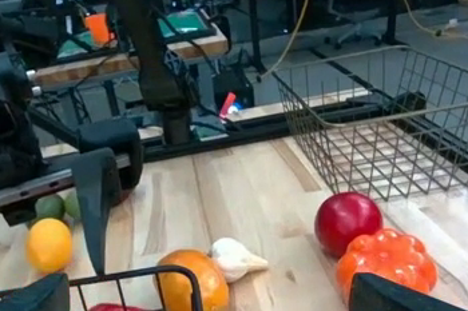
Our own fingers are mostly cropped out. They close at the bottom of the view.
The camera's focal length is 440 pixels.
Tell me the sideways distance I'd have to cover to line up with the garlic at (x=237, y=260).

Right: 49 millimeters.

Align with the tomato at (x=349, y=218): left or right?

Right.

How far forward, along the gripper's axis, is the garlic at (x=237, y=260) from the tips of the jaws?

306 millimeters.

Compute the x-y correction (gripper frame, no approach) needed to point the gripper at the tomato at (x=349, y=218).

Right: 162 millimeters, down: 96 millimeters.

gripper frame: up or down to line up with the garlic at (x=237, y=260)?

Down.

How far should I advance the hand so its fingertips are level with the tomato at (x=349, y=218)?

317 millimeters.

